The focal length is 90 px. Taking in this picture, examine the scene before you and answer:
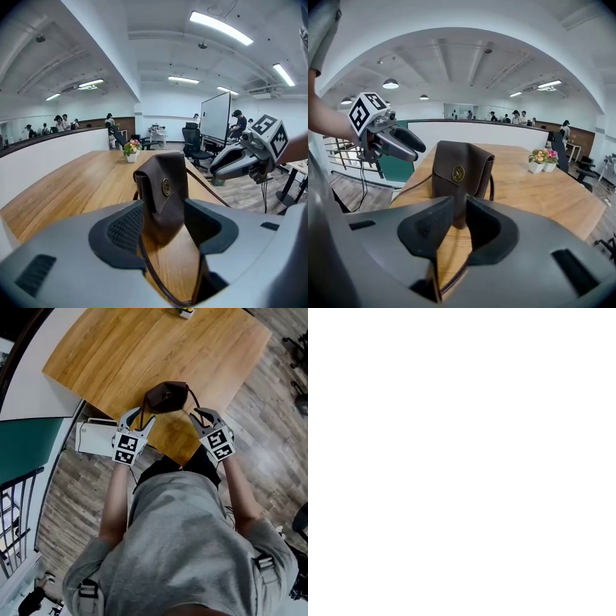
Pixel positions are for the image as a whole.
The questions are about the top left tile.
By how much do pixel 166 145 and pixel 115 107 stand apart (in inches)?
133.71

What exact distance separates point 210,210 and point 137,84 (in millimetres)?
4439

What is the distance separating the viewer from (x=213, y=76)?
9.336ft

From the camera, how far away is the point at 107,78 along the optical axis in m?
3.230

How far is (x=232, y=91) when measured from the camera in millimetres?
2868

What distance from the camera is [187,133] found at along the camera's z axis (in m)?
2.131

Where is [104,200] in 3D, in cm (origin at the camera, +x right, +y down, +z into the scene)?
(-19.7, 17.9, 32.3)

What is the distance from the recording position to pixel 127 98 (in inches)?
172.72

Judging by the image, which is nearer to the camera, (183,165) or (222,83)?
(183,165)

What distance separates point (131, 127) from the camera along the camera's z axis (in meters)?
4.886

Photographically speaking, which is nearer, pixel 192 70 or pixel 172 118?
pixel 192 70

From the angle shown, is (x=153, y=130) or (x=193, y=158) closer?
(x=193, y=158)

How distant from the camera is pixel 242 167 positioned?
14.0 centimetres

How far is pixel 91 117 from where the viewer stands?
4.572 meters

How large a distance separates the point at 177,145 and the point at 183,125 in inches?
44.09

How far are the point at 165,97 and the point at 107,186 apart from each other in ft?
16.208

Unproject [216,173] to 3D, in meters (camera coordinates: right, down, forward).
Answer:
(0.136, 0.044, 0.174)
